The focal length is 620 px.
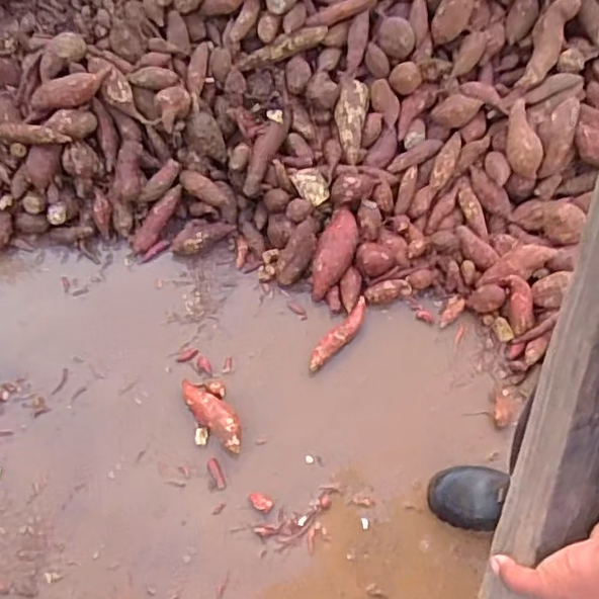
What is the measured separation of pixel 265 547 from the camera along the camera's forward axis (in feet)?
3.849

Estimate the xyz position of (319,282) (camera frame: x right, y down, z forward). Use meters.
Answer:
(0.045, -0.038, 1.419)

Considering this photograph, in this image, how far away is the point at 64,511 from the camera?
1185 millimetres

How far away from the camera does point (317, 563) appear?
46.01 inches

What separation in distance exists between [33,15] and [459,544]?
1.488 m

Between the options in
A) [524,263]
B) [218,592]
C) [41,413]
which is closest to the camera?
[218,592]

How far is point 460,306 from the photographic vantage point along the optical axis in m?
1.455

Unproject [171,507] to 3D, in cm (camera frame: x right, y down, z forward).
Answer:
(-24.6, 39.9, 120.0)

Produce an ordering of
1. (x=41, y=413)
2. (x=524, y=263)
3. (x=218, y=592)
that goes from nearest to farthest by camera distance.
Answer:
1. (x=218, y=592)
2. (x=41, y=413)
3. (x=524, y=263)

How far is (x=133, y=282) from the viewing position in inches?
56.93

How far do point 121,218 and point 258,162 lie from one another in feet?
1.138

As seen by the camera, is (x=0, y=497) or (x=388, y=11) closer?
(x=0, y=497)

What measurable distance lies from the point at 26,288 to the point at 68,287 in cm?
9.1

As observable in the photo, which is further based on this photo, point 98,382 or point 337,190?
point 337,190

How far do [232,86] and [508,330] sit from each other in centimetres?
86.0

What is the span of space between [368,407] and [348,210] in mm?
454

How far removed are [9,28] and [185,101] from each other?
442mm

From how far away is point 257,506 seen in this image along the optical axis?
120.5 cm

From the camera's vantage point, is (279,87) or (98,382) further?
(279,87)

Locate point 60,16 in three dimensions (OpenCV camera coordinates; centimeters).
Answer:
(-56.6, -66.9, 147.8)

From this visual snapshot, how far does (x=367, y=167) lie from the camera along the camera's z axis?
4.974ft

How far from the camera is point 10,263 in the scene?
144.8cm

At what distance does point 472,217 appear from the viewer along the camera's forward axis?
59.45 inches
